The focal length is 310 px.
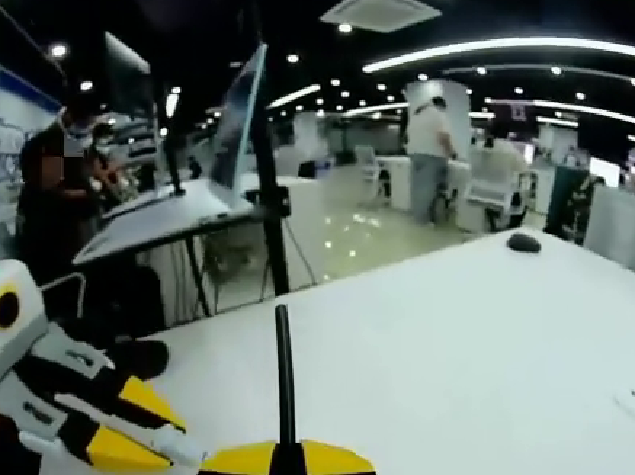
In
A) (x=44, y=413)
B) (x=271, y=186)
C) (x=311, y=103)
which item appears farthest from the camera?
(x=311, y=103)

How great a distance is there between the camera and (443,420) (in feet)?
0.745

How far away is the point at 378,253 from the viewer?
288.9 centimetres

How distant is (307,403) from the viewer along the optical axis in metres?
0.262

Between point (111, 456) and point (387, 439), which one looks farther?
point (387, 439)

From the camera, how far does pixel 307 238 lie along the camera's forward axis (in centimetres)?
206.2

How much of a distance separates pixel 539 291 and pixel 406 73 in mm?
5278

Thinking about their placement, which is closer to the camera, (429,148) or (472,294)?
(472,294)

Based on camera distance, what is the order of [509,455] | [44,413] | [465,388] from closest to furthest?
[44,413] → [509,455] → [465,388]

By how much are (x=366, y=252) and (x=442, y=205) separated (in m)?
1.450

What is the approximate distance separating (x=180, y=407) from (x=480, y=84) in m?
5.498

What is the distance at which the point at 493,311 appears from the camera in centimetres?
39.7

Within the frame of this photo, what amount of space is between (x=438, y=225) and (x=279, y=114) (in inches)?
123.85

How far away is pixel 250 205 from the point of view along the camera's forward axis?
0.444 metres

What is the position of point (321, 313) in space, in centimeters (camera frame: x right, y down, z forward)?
(0.7, 10.6, 42.6)

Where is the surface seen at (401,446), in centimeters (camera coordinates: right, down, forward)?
(7.7, 16.8, 20.5)

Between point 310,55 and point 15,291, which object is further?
point 310,55

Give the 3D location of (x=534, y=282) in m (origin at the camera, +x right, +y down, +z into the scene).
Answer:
(0.419, 0.062, 0.481)

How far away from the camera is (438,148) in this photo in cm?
321.4

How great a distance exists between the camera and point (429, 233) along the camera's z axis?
11.436ft

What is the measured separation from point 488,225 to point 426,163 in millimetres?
1049

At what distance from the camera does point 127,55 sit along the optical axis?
95.6 centimetres

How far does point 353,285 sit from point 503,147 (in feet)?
8.982
